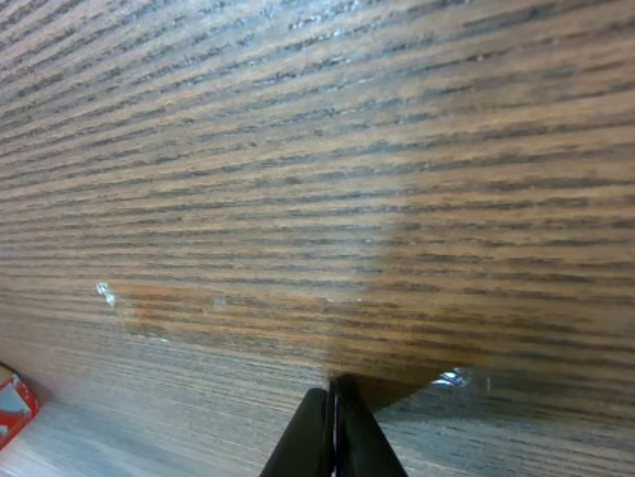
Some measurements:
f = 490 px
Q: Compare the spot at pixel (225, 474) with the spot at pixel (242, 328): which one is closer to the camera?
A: Of the spot at pixel (242, 328) and the spot at pixel (225, 474), the one nearer the lens is the spot at pixel (242, 328).
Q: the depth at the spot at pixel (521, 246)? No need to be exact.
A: The camera is separated from the spot at pixel (521, 246) by 2in.
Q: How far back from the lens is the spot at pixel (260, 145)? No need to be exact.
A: The estimated depth of the spot at pixel (260, 145) from the camera is 3in.
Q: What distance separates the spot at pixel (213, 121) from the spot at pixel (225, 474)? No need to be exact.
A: The spot at pixel (213, 121) and the spot at pixel (225, 474) are 5in apart.
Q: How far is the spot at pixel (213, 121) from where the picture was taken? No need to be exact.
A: The spot at pixel (213, 121) appears at a camera distance of 3in.
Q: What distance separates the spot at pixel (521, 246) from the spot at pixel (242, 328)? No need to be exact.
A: The real-world distance between the spot at pixel (521, 246) and the spot at pixel (242, 328) is approximately 2in.
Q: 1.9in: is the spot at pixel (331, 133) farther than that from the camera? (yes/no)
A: Yes.
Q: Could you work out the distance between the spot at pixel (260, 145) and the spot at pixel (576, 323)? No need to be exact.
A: Going straight from the spot at pixel (260, 145) to the spot at pixel (576, 323) covers 2in.
